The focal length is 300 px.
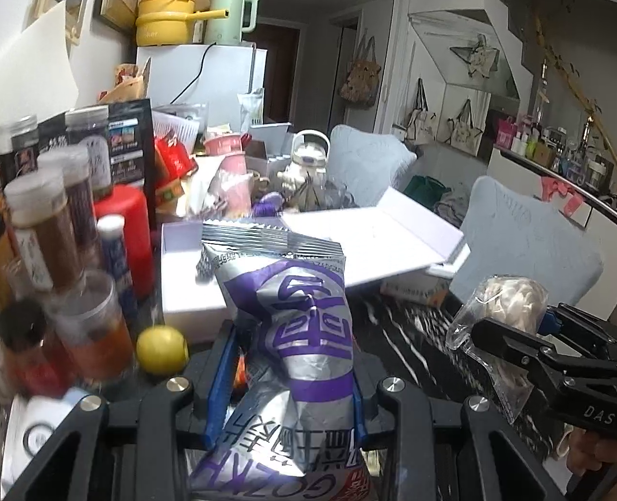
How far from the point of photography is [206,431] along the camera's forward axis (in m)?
0.063

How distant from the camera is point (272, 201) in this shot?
60.4 cm

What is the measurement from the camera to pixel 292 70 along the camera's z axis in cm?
350.0

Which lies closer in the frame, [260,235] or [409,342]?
[260,235]

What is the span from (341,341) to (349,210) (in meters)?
0.537

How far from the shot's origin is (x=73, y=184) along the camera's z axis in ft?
0.696

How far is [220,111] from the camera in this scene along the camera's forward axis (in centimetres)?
102.8

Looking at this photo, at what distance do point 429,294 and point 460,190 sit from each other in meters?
2.067

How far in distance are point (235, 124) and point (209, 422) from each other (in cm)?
118.0

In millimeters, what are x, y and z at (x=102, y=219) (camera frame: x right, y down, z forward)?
(-234, -36, 277)

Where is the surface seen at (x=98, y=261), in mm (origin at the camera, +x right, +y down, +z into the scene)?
(-237, 13, 273)

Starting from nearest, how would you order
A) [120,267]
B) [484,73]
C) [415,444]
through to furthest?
[415,444] < [120,267] < [484,73]

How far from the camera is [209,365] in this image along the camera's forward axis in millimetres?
86

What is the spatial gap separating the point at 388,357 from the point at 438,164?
7.952 ft

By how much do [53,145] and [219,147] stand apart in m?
0.348

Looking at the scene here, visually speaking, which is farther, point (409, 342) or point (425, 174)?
point (425, 174)

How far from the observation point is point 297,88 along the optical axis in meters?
3.609

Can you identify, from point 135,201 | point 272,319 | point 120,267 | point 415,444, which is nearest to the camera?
point 415,444

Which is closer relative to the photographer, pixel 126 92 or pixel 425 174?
pixel 126 92

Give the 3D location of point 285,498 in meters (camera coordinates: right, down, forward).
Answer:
(-0.004, 0.070, 0.062)

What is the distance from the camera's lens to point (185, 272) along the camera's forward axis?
451 millimetres

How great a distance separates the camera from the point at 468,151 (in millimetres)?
2350

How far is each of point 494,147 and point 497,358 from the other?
6.376 ft
